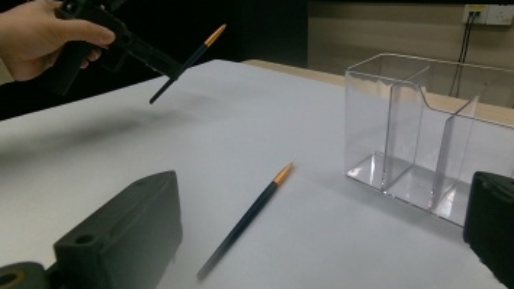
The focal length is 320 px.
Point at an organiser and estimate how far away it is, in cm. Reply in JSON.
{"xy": [442, 116], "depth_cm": 20.2}
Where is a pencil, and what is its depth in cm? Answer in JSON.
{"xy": [266, 195], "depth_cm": 27.1}
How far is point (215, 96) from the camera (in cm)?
50.4
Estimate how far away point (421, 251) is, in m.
0.214
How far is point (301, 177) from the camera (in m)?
0.298
